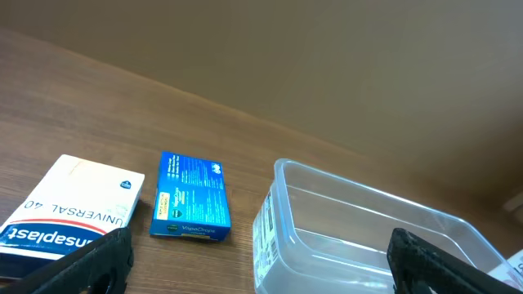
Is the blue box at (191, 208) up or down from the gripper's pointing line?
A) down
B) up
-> A
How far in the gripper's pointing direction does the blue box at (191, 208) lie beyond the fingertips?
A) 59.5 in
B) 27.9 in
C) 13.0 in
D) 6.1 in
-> D
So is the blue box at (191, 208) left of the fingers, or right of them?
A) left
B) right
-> A
